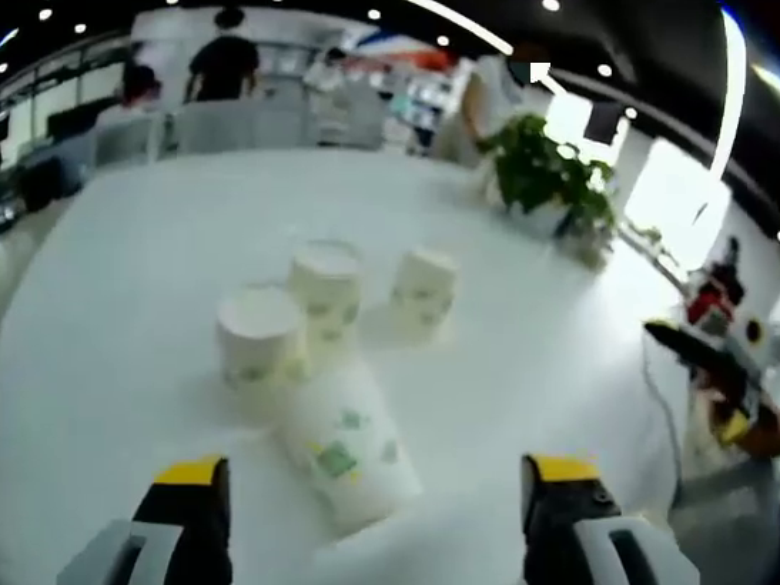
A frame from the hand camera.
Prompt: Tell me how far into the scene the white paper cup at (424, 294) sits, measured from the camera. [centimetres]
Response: 25.8 cm

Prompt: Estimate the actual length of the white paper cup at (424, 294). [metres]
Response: 0.080 m

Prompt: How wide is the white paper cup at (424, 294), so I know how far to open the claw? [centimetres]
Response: 5.3 cm

